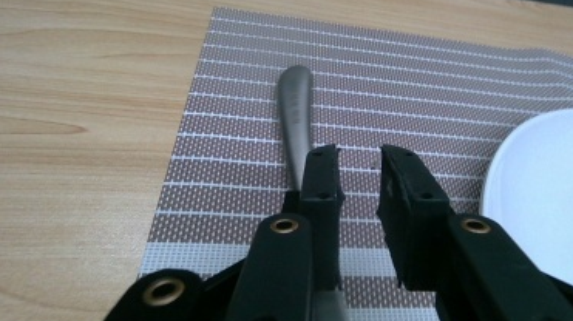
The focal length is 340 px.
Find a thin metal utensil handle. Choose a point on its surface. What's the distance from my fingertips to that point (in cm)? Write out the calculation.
Where the fingertips would meet: pixel (354, 178), depth ≈ 11.4 cm
Thin metal utensil handle: pixel (295, 82), depth ≈ 17.3 cm
Ahead = object depth − fingertip depth = 17.3 − 11.4 = 5.9 cm
Right of the fingertips ≈ -2.5 cm
Down from the fingertips ≈ -4.5 cm
Straight-line distance = √(ahead² + right² + down²) = √(5.9² + (-2.5)² + (-4.5)²) = 7.8 cm
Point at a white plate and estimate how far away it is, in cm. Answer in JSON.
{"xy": [567, 198], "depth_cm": 16.3}
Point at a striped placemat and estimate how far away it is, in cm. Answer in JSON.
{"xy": [431, 96], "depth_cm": 19.7}
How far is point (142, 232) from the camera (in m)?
0.124
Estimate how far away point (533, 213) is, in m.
0.151
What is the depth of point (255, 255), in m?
0.061
